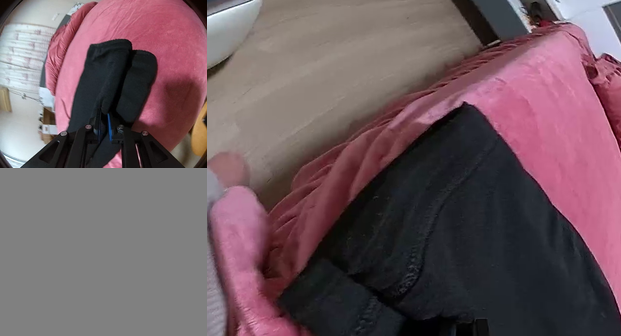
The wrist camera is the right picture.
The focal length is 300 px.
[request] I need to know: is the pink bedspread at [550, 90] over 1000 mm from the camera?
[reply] Nope
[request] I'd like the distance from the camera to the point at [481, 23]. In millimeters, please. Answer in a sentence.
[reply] Relative to the camera, the point at [481, 23] sits at a depth of 1594 mm.
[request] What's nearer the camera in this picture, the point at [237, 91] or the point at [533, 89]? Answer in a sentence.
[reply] Between the point at [237, 91] and the point at [533, 89], the one more in the foreground is the point at [533, 89].
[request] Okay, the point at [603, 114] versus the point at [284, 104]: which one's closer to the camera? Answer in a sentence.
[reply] When the point at [603, 114] and the point at [284, 104] are compared by distance to the camera, the closer is the point at [284, 104].
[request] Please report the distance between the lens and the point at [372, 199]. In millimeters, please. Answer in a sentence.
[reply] The camera is separated from the point at [372, 199] by 138 mm.
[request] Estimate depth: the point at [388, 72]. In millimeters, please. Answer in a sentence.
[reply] Looking through the camera, the point at [388, 72] is about 947 mm away.
